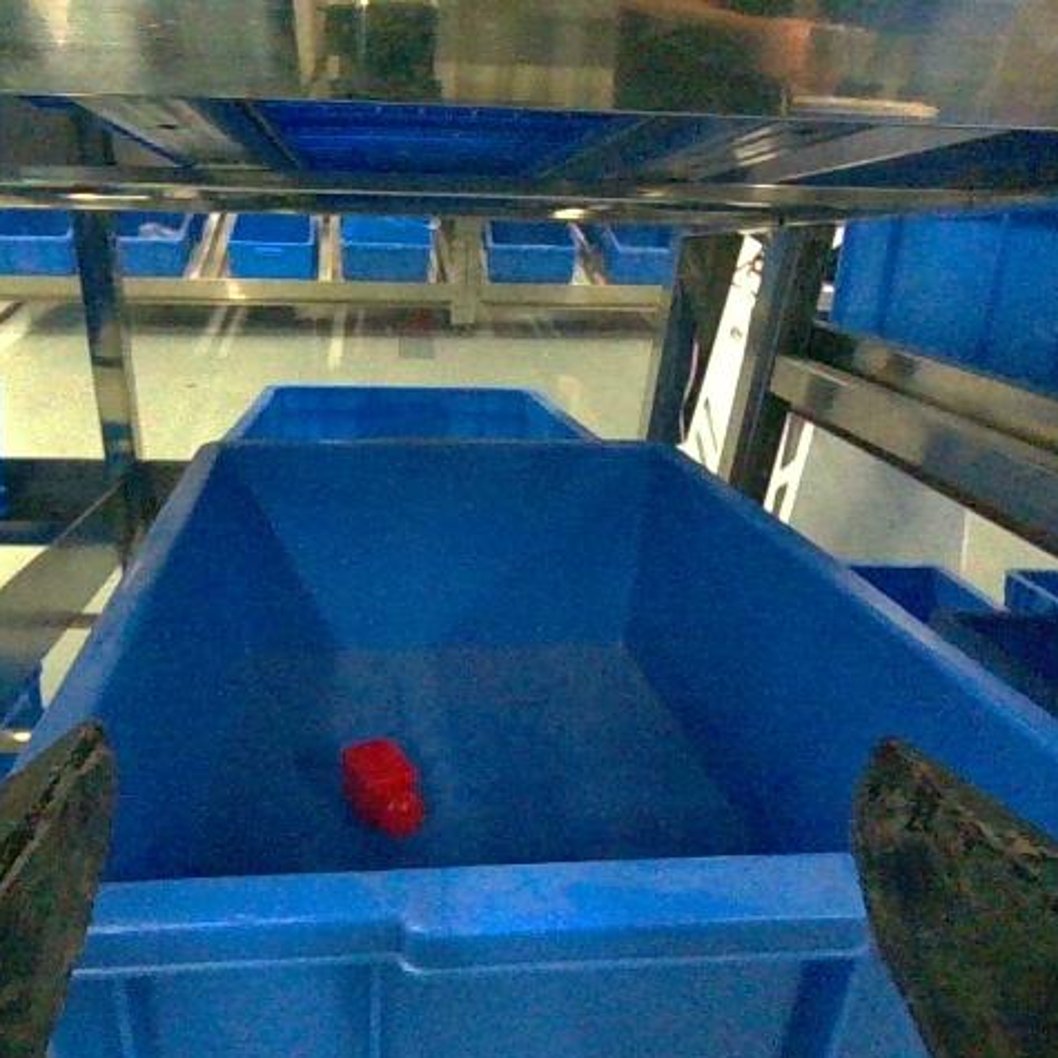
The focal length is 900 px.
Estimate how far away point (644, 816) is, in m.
0.529
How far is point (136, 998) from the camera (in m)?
0.231
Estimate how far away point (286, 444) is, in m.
0.671
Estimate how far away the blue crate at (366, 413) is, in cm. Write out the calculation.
Physical size ≈ 33.8 cm
Edge pixels: (246, 413), (562, 413)
Size in pixels = 562 - 246 = 316 px
Distance = focal length * physical size / size in pixels = 900 * 33.8 / 316 = 96.3 cm
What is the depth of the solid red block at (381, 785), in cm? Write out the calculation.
Physical size ≈ 5.5 cm
Edge pixels: (370, 740), (393, 833)
Size in pixels = sqrt((393 - 370)^2 + (833 - 740)^2) = 96 px
Distance = focal length * physical size / size in pixels = 900 * 5.5 / 96 = 51.6 cm
